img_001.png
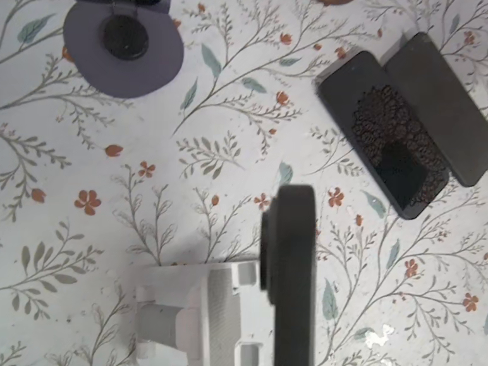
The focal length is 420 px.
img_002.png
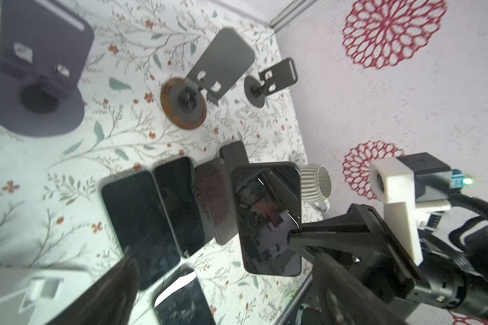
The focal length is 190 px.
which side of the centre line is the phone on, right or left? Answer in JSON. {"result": "left"}
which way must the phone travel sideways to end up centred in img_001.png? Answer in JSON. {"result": "left"}
